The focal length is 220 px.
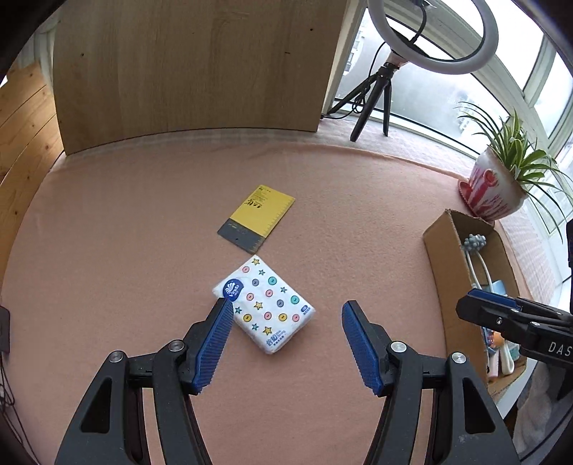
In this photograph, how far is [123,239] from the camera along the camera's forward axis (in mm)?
205

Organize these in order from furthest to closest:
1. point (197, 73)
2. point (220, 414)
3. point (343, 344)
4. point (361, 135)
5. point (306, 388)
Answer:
point (361, 135) > point (197, 73) > point (343, 344) > point (306, 388) > point (220, 414)

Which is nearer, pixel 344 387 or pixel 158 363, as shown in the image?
pixel 158 363

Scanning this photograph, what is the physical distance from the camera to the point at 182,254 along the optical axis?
0.21m

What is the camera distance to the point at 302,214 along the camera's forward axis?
10.65 inches

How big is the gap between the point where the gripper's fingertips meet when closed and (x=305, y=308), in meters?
0.06

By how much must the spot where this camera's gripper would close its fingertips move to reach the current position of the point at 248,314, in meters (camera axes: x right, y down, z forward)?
(-0.032, 0.022, 0.039)

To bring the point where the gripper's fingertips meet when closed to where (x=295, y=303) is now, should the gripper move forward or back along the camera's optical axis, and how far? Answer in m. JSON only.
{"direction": "forward", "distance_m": 0.051}

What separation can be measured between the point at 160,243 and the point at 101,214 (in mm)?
116

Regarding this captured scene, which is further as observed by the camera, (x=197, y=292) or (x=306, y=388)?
(x=197, y=292)

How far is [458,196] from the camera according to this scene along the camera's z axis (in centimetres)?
40.3

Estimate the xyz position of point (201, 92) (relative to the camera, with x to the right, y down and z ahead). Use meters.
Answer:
(-0.146, -0.256, 0.286)

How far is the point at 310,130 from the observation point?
1.276 feet

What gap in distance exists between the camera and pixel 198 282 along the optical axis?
0.661 ft

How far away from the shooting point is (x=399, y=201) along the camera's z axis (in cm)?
32.8

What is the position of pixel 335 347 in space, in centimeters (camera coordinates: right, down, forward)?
(4.6, 10.0, 19.2)

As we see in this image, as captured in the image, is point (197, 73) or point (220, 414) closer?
point (220, 414)

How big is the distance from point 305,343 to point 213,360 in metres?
0.13

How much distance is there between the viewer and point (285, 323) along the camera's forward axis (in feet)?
0.56

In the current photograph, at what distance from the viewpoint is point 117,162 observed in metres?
0.27

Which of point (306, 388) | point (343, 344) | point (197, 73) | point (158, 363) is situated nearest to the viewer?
point (158, 363)

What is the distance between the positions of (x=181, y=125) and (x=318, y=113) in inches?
10.04

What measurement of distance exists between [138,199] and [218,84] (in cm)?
22.8

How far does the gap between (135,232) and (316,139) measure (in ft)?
1.11

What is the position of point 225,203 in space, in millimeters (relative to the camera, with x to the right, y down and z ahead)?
(-76, -49, 257)

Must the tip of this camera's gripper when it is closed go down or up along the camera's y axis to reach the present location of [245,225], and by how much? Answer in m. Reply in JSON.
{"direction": "up", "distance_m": 0.055}

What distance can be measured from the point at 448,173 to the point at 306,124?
40.1 cm
